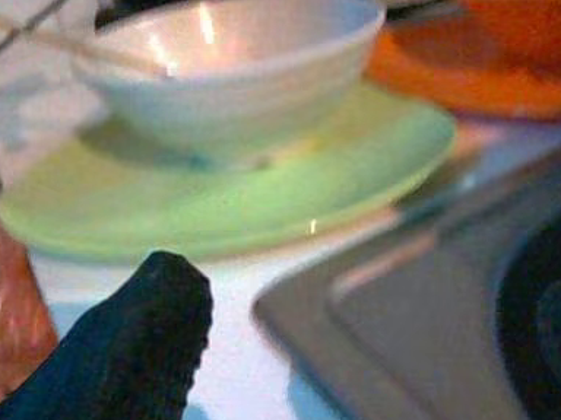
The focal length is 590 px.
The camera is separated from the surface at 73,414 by 63 millimeters.
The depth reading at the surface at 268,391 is 184 millimeters.
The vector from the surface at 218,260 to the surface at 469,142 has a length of 150 millimeters.
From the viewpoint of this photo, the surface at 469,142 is 306 millimeters away.
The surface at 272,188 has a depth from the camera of 282 millimeters.
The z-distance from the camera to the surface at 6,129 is 466 millimeters.
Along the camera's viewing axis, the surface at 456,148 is 302 millimeters out.
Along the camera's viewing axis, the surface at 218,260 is 250 millimeters out.
